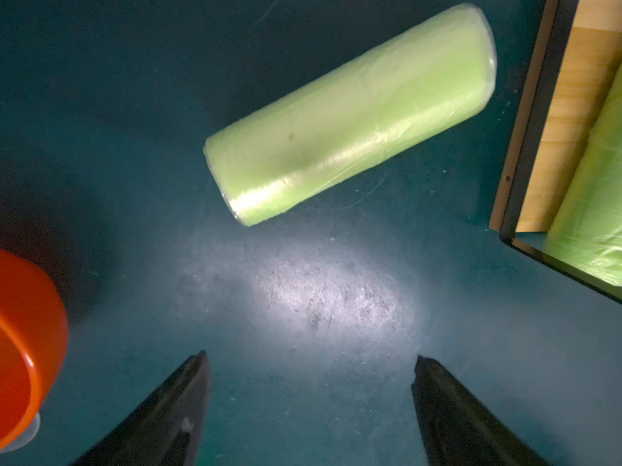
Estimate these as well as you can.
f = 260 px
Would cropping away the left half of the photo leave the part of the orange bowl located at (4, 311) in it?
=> no
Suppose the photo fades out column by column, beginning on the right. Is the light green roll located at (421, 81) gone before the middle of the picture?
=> yes
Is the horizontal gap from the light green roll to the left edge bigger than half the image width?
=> yes
